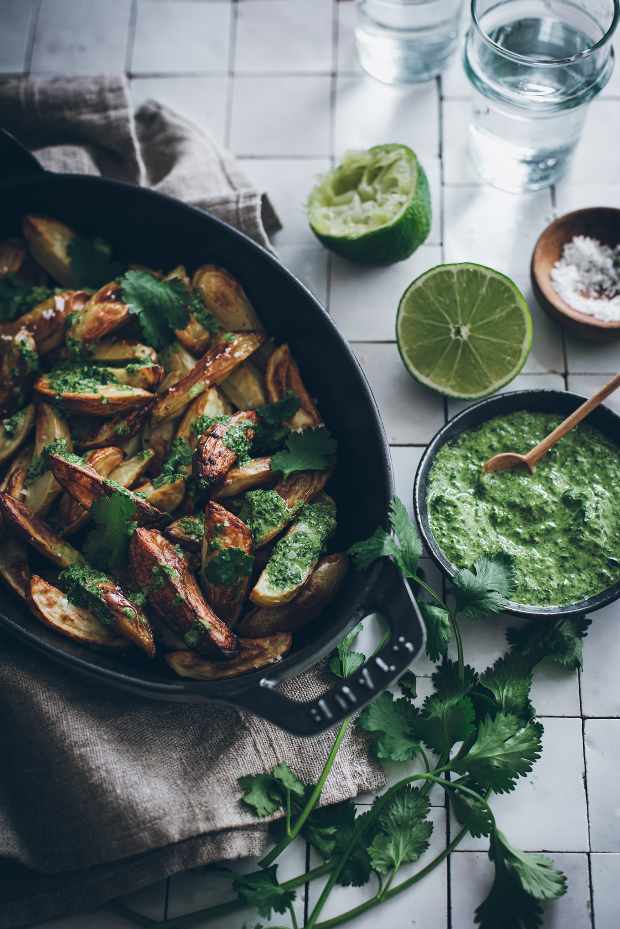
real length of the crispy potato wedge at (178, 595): 5.7 cm
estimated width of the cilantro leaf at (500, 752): 3.7 cm
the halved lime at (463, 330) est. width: 5.7 cm
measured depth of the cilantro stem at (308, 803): 38.6 cm
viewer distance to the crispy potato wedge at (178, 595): 36.7 cm
